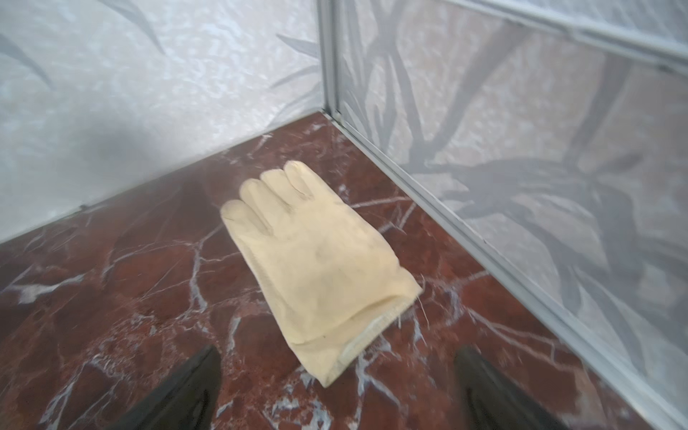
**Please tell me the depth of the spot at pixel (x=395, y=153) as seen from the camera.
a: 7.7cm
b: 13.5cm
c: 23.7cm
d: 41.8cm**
d

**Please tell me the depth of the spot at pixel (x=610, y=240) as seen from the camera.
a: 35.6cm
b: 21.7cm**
b

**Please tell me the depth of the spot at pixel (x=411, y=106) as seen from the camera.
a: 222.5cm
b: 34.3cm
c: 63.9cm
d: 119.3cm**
b

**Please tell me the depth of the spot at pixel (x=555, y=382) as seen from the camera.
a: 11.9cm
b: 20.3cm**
b

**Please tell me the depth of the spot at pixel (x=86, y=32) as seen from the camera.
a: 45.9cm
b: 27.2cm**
b

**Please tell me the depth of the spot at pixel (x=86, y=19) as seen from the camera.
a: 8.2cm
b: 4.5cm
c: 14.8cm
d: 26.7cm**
d

